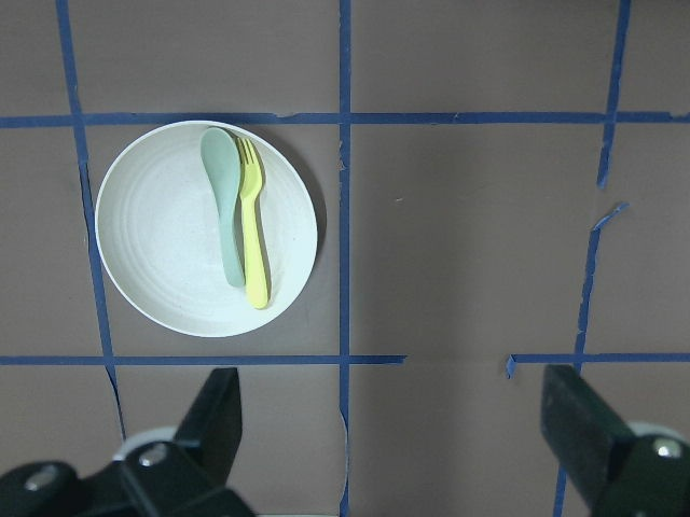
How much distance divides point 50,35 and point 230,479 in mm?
467

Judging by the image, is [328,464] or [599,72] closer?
[599,72]

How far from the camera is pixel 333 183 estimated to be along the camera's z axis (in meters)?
0.47

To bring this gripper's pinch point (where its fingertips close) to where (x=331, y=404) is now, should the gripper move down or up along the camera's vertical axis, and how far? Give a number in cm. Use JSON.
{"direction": "down", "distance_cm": 11.6}

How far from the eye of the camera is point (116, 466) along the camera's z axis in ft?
0.32

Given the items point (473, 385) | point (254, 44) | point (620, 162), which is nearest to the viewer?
point (254, 44)

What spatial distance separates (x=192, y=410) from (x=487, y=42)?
41.4cm

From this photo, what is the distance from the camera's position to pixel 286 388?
0.52 meters

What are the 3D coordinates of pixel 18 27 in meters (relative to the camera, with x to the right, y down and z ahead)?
(-0.285, -0.195, 0.426)

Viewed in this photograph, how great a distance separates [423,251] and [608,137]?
0.644 ft

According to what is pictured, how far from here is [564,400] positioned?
0.422ft

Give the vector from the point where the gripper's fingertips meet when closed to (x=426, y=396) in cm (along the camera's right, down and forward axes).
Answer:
(6.4, 10.7, 36.5)

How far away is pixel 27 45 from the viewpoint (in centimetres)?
43.0

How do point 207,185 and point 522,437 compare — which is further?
point 522,437

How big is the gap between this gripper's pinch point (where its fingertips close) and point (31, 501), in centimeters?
9.9

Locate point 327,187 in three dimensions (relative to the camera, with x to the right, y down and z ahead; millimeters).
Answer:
(-25, -64, 468)

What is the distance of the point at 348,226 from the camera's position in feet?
1.57

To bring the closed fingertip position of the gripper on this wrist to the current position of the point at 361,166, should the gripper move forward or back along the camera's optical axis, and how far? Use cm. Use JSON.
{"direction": "forward", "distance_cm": 30.3}

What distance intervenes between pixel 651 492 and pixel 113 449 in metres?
0.57

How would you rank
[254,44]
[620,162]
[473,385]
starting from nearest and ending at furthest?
1. [254,44]
2. [620,162]
3. [473,385]

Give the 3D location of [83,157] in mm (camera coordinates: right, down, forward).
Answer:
(-246, -90, 458)

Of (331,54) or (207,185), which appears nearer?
(331,54)

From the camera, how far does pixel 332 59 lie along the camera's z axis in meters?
0.44

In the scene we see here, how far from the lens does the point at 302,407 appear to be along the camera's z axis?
52.7cm

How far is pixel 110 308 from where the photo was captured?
49.7cm

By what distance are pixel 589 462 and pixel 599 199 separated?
411 millimetres

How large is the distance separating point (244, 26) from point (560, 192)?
31.9cm
